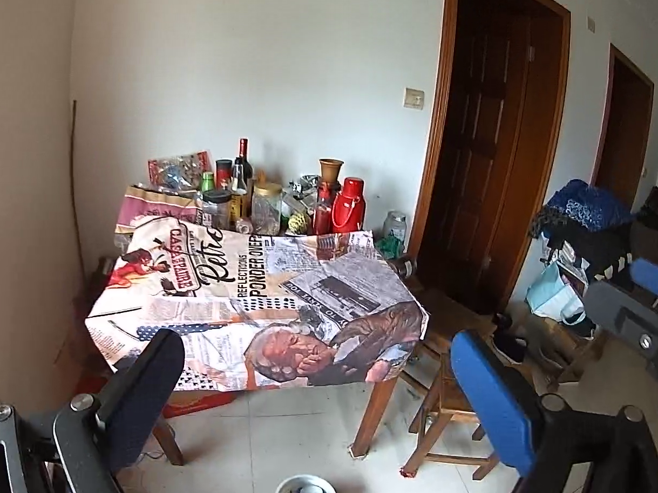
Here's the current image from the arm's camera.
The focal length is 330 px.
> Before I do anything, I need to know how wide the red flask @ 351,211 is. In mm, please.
105 mm
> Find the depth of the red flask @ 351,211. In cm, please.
102.6 cm
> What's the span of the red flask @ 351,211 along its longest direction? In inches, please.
6.8 in
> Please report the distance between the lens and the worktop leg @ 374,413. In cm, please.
90.7 cm
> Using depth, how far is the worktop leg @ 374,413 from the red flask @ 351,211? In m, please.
0.635 m
